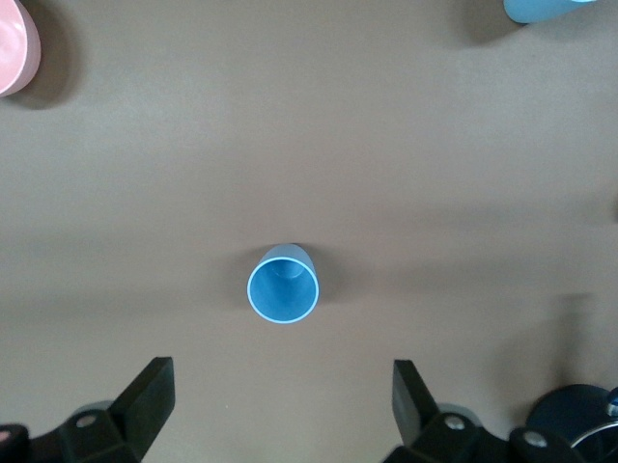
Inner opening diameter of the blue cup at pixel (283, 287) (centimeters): 7.2
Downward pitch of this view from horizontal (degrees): 76
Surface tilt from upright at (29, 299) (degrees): 90
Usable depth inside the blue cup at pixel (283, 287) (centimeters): 10.4
